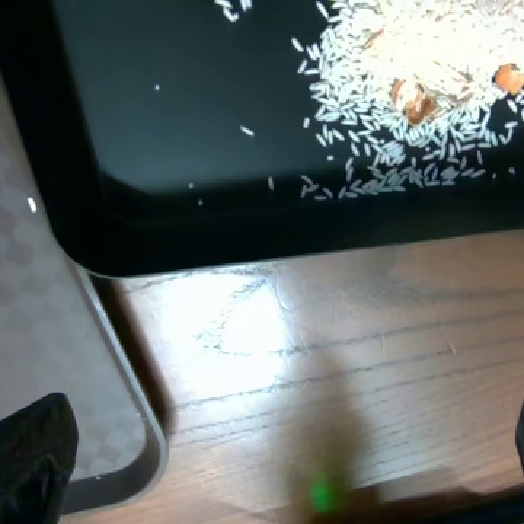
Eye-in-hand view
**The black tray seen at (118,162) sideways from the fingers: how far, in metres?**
Left by 0.077 m.

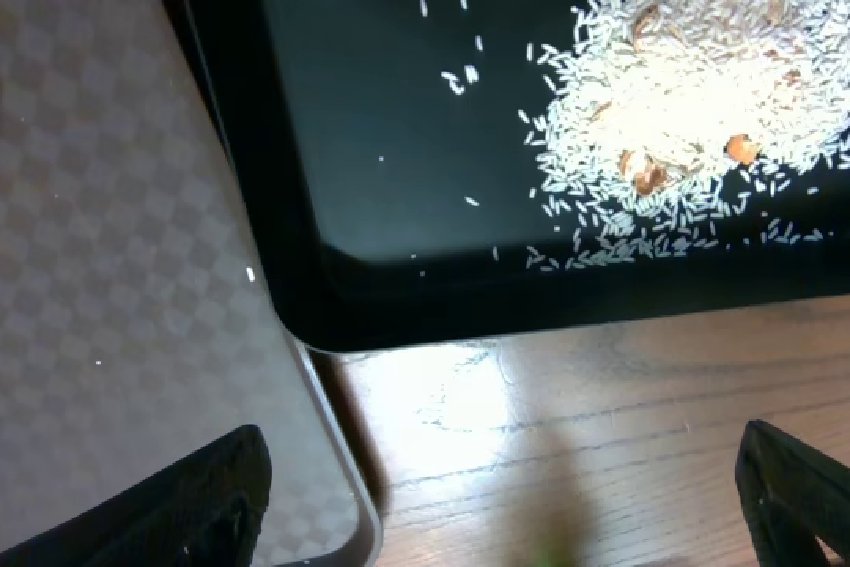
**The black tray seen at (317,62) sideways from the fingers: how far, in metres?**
Left by 0.071 m.

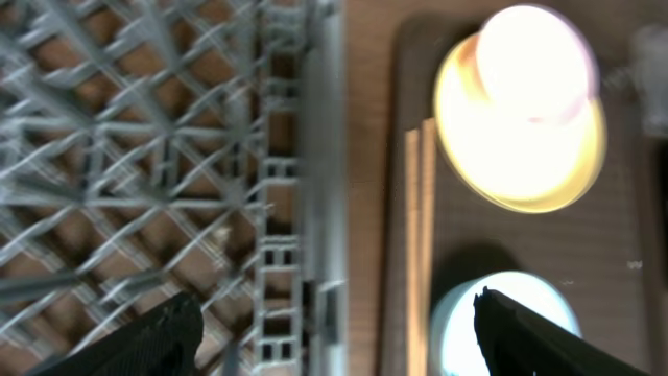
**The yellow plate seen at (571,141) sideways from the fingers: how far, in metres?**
Right by 0.245 m.

